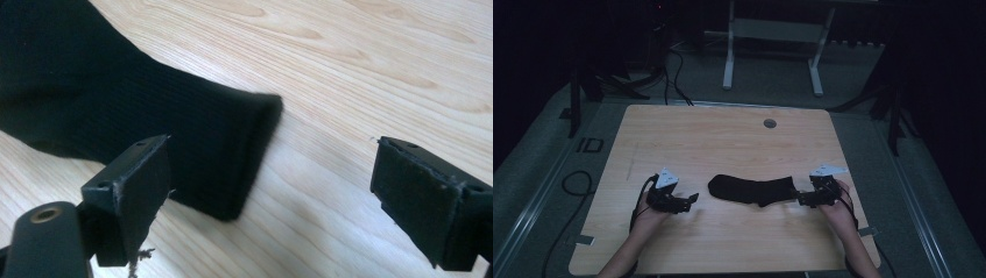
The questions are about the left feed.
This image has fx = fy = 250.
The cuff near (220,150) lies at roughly 129 mm from the camera.
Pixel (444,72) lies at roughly 174 mm from the camera.
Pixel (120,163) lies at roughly 74 mm from the camera.
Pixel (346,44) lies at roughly 188 mm from the camera.
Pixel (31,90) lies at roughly 144 mm from the camera.
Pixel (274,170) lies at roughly 141 mm from the camera.
